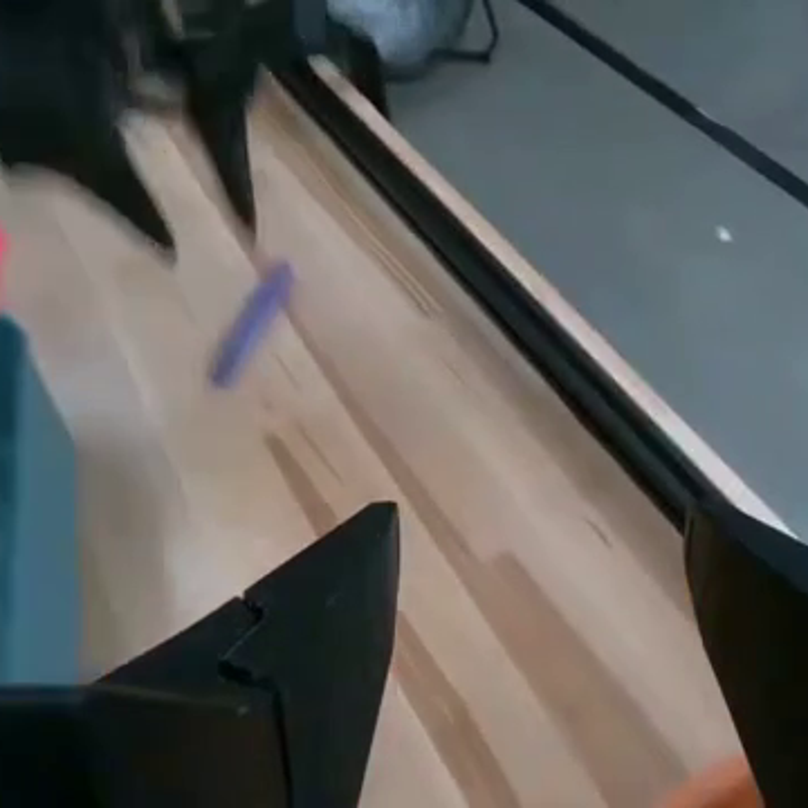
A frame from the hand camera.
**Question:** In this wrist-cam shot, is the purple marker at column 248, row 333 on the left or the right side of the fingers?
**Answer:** left

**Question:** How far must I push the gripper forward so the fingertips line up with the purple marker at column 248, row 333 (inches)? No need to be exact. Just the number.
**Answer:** 12

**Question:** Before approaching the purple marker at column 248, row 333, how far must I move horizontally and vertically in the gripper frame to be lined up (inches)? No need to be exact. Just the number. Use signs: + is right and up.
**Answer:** [-6, -2]

